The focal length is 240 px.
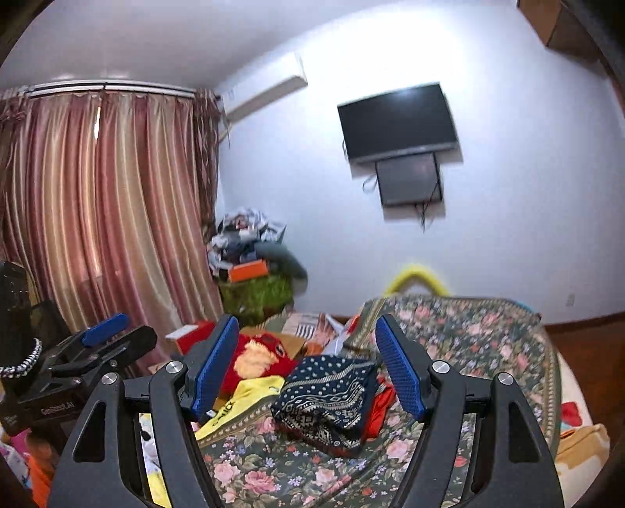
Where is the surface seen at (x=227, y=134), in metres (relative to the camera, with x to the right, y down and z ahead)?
(-0.763, -1.226, 2.088)

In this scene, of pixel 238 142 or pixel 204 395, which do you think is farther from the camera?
pixel 238 142

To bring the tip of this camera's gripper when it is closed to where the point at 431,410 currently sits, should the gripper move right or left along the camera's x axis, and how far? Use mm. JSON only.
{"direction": "right", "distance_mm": 39}

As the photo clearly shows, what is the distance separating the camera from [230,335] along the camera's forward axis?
100mm

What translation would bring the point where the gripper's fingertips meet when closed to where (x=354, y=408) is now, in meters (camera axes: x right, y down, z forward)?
(0.099, 0.269, 0.285)

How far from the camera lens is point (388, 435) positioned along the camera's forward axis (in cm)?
40.7

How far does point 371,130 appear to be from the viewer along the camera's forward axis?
1351 millimetres

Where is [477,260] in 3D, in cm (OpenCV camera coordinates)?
(109.5, 1.1, 124.4)

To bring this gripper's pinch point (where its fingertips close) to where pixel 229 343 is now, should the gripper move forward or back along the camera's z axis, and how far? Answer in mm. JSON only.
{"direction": "back", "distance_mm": 32}

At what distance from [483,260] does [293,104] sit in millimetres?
1801

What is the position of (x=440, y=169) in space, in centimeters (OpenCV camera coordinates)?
(83.5, -55.0, 124.7)

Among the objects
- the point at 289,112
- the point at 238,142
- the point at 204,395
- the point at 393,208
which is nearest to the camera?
the point at 204,395

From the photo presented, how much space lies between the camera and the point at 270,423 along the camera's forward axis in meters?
0.461

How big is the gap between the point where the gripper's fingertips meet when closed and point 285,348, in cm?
90.5

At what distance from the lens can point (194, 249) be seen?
5.989 feet

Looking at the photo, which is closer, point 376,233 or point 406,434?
point 406,434

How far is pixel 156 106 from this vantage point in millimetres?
1551

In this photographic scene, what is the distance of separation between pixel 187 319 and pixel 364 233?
4.980ft

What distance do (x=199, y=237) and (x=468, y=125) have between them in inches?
85.20

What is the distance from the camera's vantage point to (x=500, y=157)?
100.3cm

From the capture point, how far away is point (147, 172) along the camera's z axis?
5.102 feet

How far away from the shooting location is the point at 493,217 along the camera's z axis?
1.130 metres

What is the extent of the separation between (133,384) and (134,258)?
180.0 centimetres

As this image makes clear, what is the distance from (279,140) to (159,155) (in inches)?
40.55

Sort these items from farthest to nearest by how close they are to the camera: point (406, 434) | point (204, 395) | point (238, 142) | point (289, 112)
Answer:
point (238, 142) → point (289, 112) → point (406, 434) → point (204, 395)

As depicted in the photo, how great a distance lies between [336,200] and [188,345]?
1.335 m

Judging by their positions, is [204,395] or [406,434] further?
[406,434]
